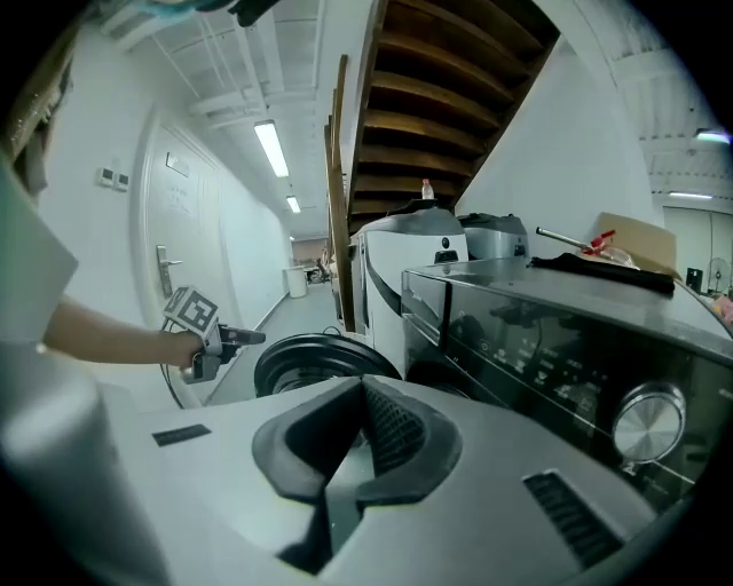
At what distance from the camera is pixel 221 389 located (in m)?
1.113

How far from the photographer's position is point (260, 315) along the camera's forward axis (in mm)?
2490

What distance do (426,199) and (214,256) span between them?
1992 mm

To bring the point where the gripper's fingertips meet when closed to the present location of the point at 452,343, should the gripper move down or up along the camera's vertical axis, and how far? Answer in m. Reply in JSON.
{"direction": "down", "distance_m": 0.038}

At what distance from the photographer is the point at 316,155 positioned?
2274mm

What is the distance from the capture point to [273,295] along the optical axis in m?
3.206

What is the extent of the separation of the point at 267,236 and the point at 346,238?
2.419m

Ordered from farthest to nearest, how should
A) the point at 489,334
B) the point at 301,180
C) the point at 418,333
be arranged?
the point at 301,180 → the point at 418,333 → the point at 489,334

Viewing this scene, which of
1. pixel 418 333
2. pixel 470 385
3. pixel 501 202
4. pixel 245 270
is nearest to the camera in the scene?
pixel 470 385

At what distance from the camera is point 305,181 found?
10.161ft

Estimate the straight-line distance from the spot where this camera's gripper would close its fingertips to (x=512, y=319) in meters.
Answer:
0.184

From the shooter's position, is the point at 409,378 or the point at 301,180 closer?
the point at 409,378

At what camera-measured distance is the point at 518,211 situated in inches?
43.64

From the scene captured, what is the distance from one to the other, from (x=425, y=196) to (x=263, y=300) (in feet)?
9.272

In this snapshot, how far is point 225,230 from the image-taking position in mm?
1679

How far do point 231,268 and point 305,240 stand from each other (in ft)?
9.637

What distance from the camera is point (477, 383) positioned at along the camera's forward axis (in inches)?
8.42

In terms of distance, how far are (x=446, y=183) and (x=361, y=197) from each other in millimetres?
926

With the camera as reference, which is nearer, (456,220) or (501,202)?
(456,220)

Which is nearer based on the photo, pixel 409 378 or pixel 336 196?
pixel 409 378

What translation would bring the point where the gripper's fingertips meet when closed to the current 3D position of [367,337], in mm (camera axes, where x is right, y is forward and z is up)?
(25, 922, -233)

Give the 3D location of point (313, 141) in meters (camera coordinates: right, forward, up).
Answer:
(-0.706, 1.927, 2.073)

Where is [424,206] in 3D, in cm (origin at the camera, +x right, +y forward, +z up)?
(28.5, 75.1, 39.5)

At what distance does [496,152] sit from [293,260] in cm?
470.2

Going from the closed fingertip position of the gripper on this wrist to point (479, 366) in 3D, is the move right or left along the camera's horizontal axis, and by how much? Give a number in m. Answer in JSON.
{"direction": "right", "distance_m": 0.172}

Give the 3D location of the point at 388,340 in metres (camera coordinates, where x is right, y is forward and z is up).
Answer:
(0.124, 0.840, -0.252)

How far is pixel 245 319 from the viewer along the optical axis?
1.997 meters
